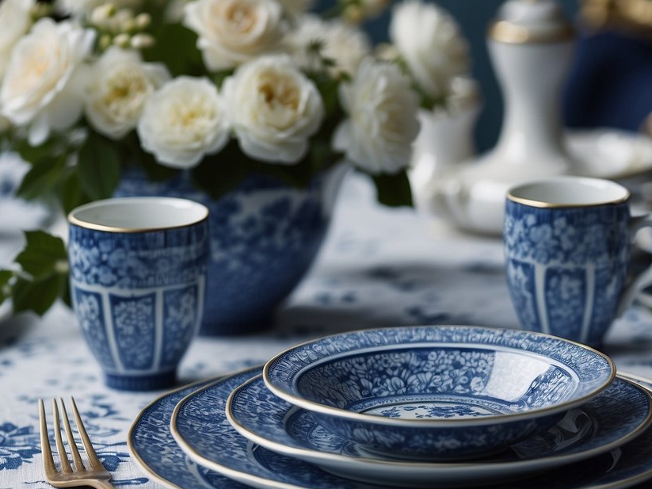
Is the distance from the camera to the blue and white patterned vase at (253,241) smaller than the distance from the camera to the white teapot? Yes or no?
Yes
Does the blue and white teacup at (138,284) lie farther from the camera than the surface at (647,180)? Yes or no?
No
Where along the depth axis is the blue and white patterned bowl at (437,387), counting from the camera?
89.3 centimeters
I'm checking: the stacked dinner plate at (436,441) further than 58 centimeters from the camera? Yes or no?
Yes
